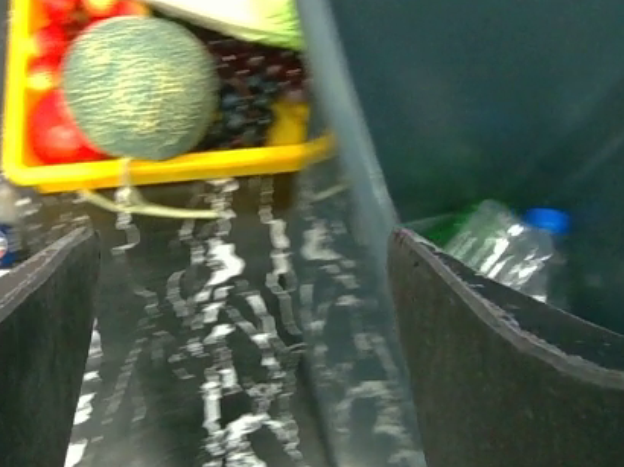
Input: How wide is the round green melon from the gripper's point of view?
Output: 11.6 centimetres.
Input: Tell me the distance between the camera and the bin seen at (528,60).
Output: 35.6 centimetres.
Input: How far from the camera would you say the bottle seen at (512,250) is?
Output: 47.5 centimetres.
